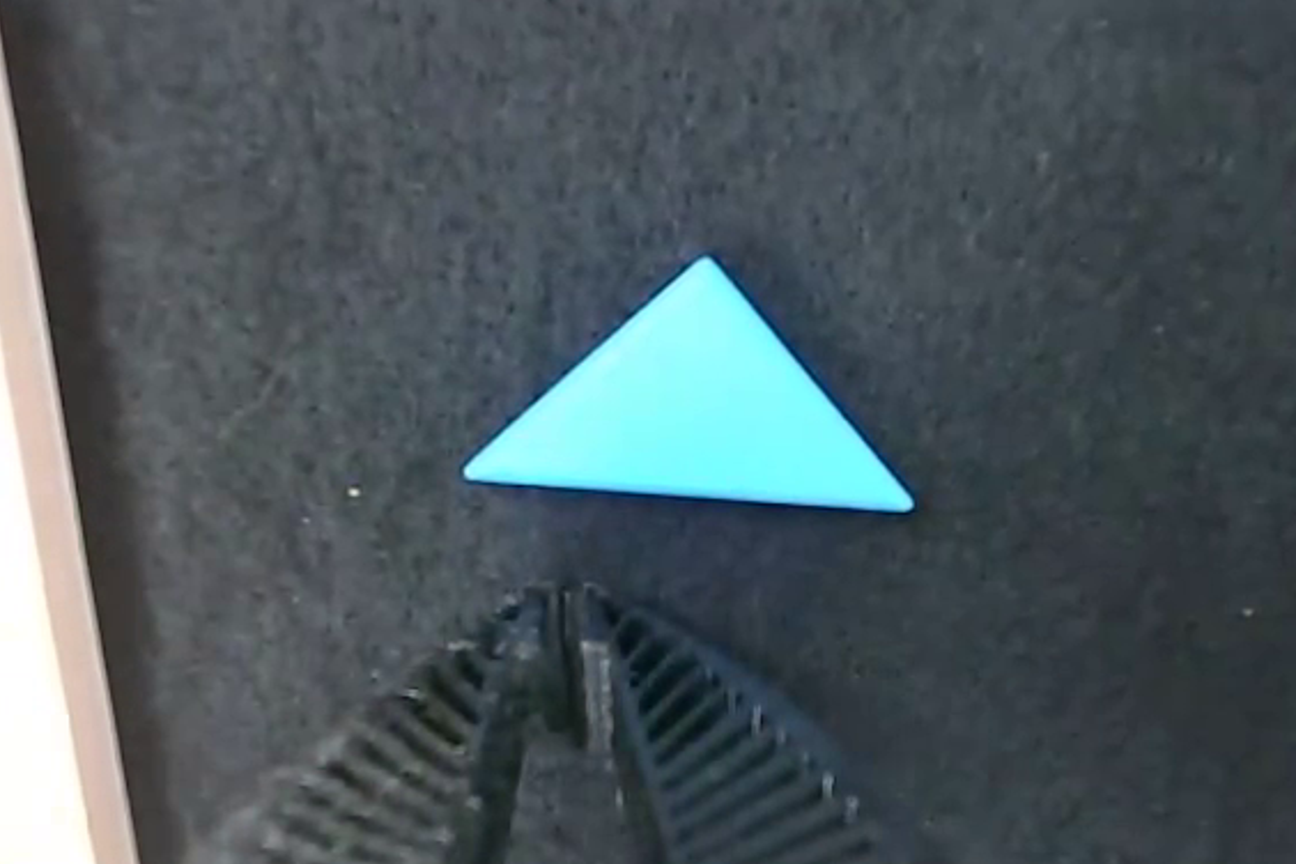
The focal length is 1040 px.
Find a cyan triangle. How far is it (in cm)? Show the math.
Location: (695, 400)
Endpoints: (688, 495), (705, 259)
Apparent size = sqrt((705 - 688)^2 + (495 - 259)^2) = 237 px
Physical size: about 2.4 cm
Depth = focal length * physical size / apparent size = 1040 * 2.4 / 237 = 10.5 cm
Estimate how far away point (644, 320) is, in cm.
10.6
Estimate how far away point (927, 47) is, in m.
0.108
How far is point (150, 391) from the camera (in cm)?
11.8
